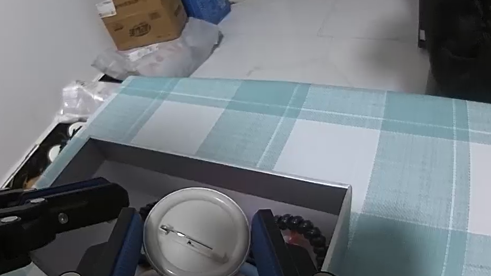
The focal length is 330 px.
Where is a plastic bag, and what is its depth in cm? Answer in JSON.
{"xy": [177, 57], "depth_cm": 109.8}
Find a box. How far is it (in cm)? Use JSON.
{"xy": [144, 10], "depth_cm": 107.0}
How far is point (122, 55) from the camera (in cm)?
115.2
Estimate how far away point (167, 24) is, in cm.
109.6
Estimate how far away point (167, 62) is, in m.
1.080
